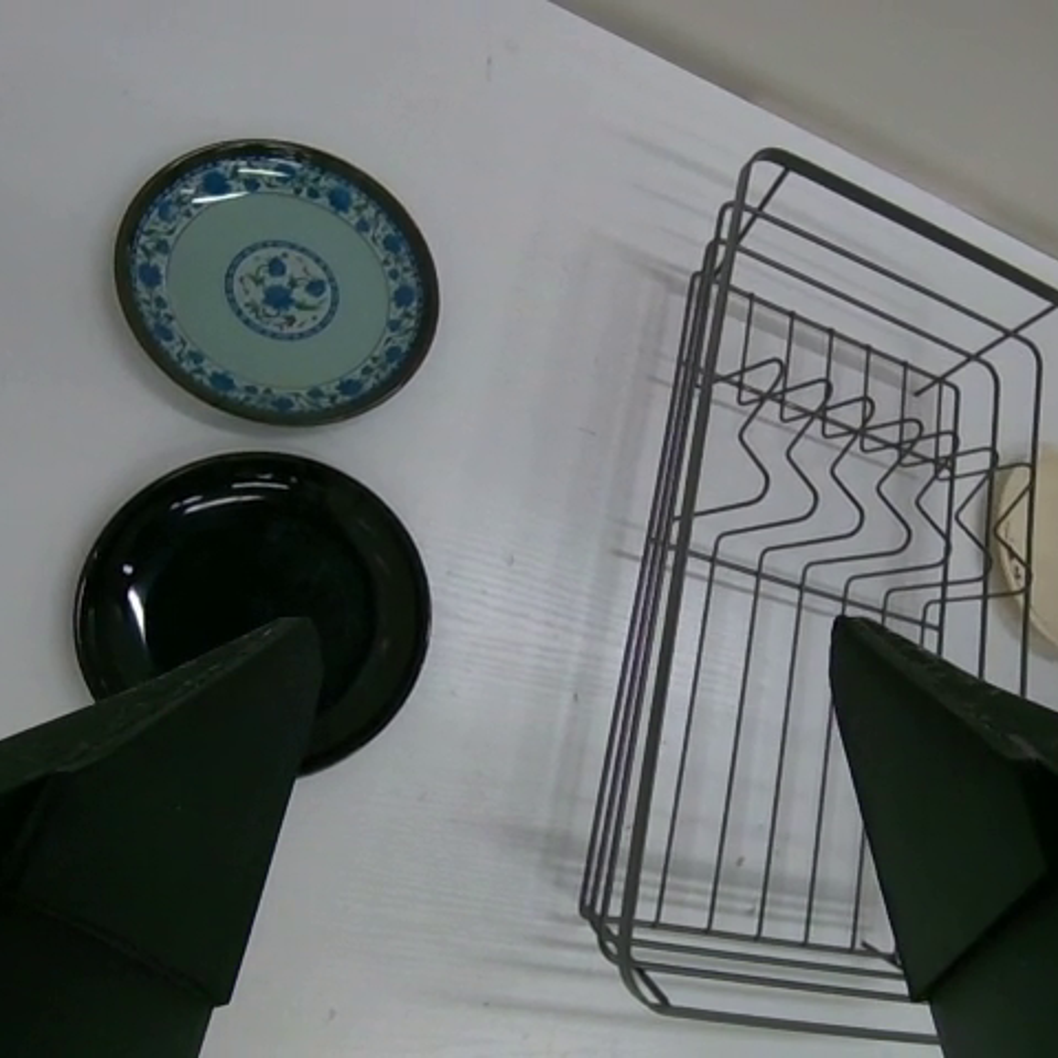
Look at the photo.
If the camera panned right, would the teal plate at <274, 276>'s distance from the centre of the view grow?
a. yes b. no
a
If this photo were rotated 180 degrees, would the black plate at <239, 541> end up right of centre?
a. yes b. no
a
